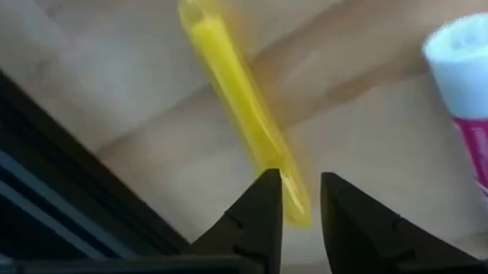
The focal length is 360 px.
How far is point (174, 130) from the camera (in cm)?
12.5
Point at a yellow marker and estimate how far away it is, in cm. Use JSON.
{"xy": [199, 12], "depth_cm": 9.6}
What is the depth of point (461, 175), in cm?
12.3
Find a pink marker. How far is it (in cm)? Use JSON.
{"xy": [472, 45], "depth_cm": 8.2}
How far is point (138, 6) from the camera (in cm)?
9.7
